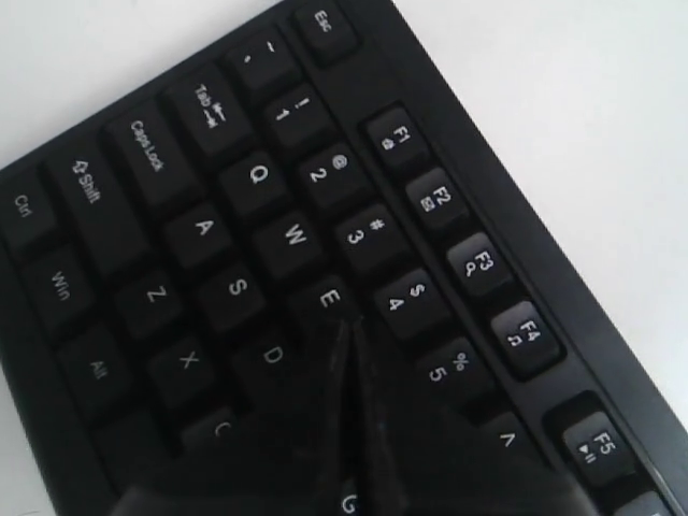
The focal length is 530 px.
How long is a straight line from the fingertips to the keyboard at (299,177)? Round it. Around 5 centimetres.
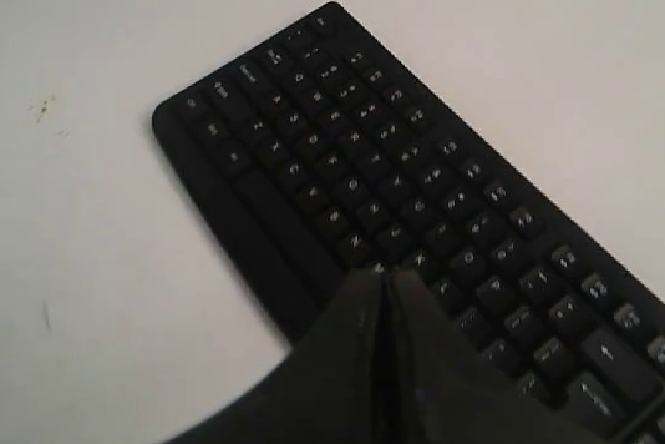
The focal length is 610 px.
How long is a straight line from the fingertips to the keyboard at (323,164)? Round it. Around 22 centimetres.
